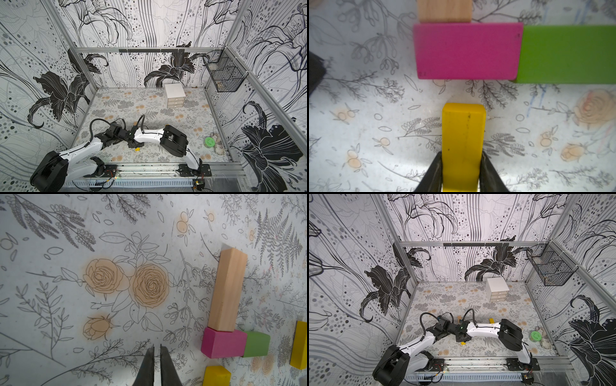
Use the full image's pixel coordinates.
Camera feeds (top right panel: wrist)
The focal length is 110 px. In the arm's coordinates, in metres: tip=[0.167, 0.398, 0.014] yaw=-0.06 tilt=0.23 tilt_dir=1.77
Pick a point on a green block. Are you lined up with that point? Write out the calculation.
Green block: at (568, 54)
Spot straight below the gripper: (461, 157)
Error right in the image ~ 0.060 m
Error up in the image ~ 0.079 m
Image right, in the arm's axes = (cos(yaw), sin(yaw)) = (cos(-0.06), sin(-0.06)) = (0.998, -0.060)
Image up, in the arm's axes = (-sin(yaw), cos(yaw)) = (0.060, 0.998)
Move = error right * image right + error up * image up = 0.060 * (0.998, -0.060) + 0.079 * (0.060, 0.998) = (0.065, 0.075) m
Goal = tip + move = (0.167, 0.398) + (0.065, 0.075) = (0.232, 0.473) m
Distance to move = sqrt(0.065**2 + 0.075**2) = 0.099 m
Lined up (within 0.02 m)? 0.099 >= 0.02, so no
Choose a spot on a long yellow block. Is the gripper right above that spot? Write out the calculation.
Long yellow block: at (463, 141)
Spot straight below the gripper: (461, 157)
Error right in the image ~ 0.002 m
Error up in the image ~ 0.022 m
Image right, in the arm's axes = (cos(yaw), sin(yaw)) = (cos(-0.06), sin(-0.06)) = (0.998, -0.060)
Image up, in the arm's axes = (-sin(yaw), cos(yaw)) = (0.060, 0.998)
Move = error right * image right + error up * image up = 0.002 * (0.998, -0.060) + 0.022 * (0.060, 0.998) = (0.003, 0.022) m
Goal = tip + move = (0.167, 0.398) + (0.003, 0.022) = (0.170, 0.420) m
Distance to move = sqrt(0.003**2 + 0.022**2) = 0.022 m
Lined up (within 0.02 m)? 0.022 >= 0.02, so no
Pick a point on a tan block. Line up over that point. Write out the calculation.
Tan block: at (444, 10)
Spot straight below the gripper: (461, 157)
Error right in the image ~ -0.009 m
Error up in the image ~ 0.099 m
Image right, in the arm's axes = (cos(yaw), sin(yaw)) = (cos(-0.06), sin(-0.06)) = (0.998, -0.060)
Image up, in the arm's axes = (-sin(yaw), cos(yaw)) = (0.060, 0.998)
Move = error right * image right + error up * image up = -0.009 * (0.998, -0.060) + 0.099 * (0.060, 0.998) = (-0.003, 0.099) m
Goal = tip + move = (0.167, 0.398) + (-0.003, 0.099) = (0.164, 0.497) m
Distance to move = sqrt((-0.003)**2 + 0.099**2) = 0.099 m
Lined up before moving (within 0.02 m)? 0.099 >= 0.02, so no
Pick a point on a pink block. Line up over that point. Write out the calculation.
Pink block: at (467, 51)
Spot straight below the gripper: (461, 157)
Error right in the image ~ 0.004 m
Error up in the image ~ 0.080 m
Image right, in the arm's axes = (cos(yaw), sin(yaw)) = (cos(-0.06), sin(-0.06)) = (0.998, -0.060)
Image up, in the arm's axes = (-sin(yaw), cos(yaw)) = (0.060, 0.998)
Move = error right * image right + error up * image up = 0.004 * (0.998, -0.060) + 0.080 * (0.060, 0.998) = (0.009, 0.080) m
Goal = tip + move = (0.167, 0.398) + (0.009, 0.080) = (0.176, 0.478) m
Distance to move = sqrt(0.009**2 + 0.080**2) = 0.081 m
Lined up before moving (within 0.02 m)? 0.081 >= 0.02, so no
